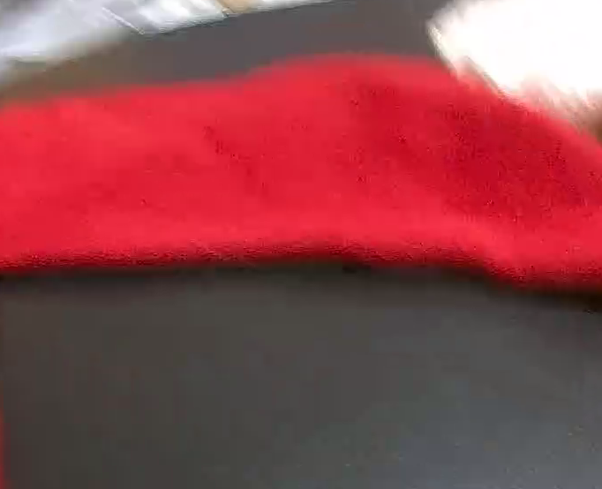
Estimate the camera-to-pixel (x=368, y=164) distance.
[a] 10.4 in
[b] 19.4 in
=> a
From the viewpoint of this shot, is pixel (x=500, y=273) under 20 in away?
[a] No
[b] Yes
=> b
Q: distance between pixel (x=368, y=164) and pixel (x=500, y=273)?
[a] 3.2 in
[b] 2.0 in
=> a
